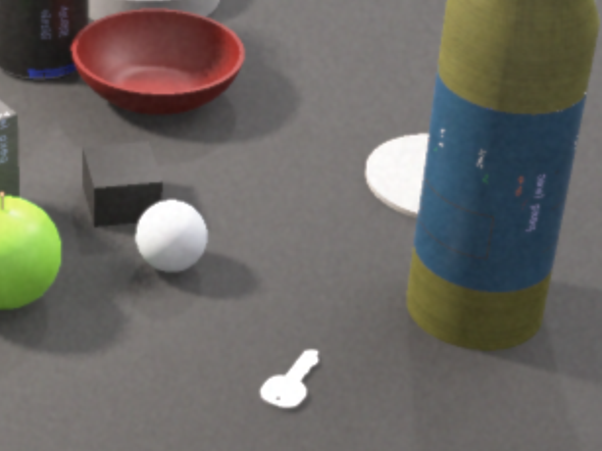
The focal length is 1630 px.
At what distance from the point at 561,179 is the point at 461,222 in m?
0.06

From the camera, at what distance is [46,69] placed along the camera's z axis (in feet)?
3.53

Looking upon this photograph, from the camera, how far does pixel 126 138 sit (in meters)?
1.03

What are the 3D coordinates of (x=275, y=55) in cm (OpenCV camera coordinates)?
(-1.8, -11.9, 113.5)

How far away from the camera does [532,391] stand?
86.6cm

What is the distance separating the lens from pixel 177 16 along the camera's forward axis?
1.11 m

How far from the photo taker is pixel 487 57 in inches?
31.12

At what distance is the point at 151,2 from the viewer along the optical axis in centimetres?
114.1

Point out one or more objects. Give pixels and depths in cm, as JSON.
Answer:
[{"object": "bowl", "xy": [157, 59], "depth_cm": 110.7}]

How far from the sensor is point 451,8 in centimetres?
80.4

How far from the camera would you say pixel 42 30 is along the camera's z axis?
105.8 centimetres

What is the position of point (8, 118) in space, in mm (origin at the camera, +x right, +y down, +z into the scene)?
(-160, -59, 886)
